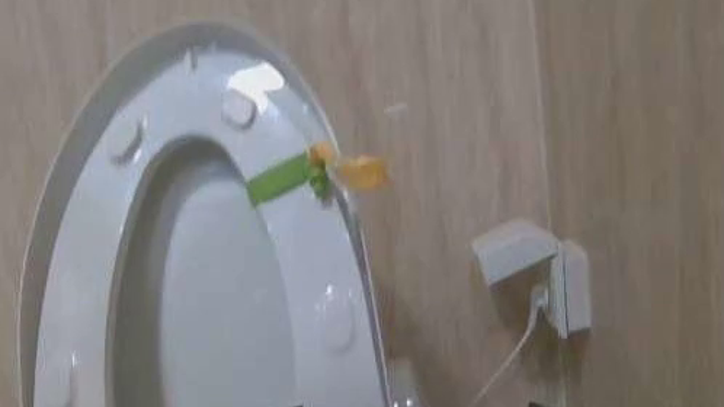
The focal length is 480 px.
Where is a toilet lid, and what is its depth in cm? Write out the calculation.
Location: (199, 311)
Endpoints: (21, 328), (367, 274)
Size in the image = √((367 − 21)² + (328 − 274)²) = 350 px
True size ≈ 36.3 cm
Depth = focal length × true size ÷ size in the image = 480 × 36.3 ÷ 350 = 49.8 cm
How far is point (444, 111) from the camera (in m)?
0.802
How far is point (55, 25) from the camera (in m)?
0.795
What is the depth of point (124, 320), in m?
0.511
